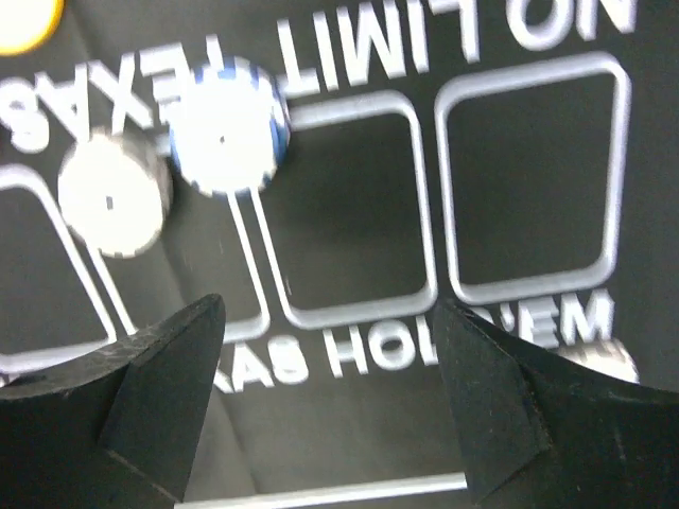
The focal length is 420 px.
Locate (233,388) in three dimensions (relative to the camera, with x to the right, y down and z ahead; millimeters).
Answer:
(-54, 71, 217)

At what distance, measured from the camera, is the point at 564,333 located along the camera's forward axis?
0.199 m

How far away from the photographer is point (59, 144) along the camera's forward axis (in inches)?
6.55

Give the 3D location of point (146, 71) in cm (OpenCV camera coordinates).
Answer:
(-7.1, -6.8, 15.5)

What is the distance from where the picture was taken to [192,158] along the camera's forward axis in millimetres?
152

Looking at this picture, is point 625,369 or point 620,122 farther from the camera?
point 625,369

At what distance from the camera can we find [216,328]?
14.0 centimetres

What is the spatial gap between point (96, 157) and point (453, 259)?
14.9 centimetres

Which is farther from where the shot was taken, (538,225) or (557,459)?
(538,225)

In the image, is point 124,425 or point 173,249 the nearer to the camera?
point 124,425

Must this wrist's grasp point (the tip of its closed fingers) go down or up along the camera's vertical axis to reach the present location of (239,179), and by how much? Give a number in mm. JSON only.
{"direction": "up", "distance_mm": 46}

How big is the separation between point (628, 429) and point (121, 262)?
0.629 feet

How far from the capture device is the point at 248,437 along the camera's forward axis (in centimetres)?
23.1

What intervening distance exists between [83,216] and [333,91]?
108mm

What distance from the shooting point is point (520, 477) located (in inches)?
3.20

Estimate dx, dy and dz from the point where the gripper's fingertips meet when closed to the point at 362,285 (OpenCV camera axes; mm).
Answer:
(14, -4, 41)

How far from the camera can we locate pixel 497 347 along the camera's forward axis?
9.7 cm

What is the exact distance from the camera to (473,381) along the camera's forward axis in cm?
10.7

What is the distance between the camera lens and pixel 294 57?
0.152 m

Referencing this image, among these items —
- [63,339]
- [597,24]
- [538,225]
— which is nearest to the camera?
[597,24]

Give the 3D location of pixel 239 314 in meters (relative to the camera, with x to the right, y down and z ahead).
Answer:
(-0.046, 0.029, 0.198)

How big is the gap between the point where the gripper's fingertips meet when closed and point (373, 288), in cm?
4.7

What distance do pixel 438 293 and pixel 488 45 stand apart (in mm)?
103

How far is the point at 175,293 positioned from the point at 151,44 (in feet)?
0.343

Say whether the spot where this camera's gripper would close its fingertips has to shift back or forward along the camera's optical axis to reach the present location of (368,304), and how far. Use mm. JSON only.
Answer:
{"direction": "forward", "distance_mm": 45}

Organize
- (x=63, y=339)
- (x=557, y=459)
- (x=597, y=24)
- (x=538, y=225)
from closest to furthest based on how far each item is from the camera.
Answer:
(x=557, y=459), (x=597, y=24), (x=538, y=225), (x=63, y=339)

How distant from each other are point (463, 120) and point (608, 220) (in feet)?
0.255
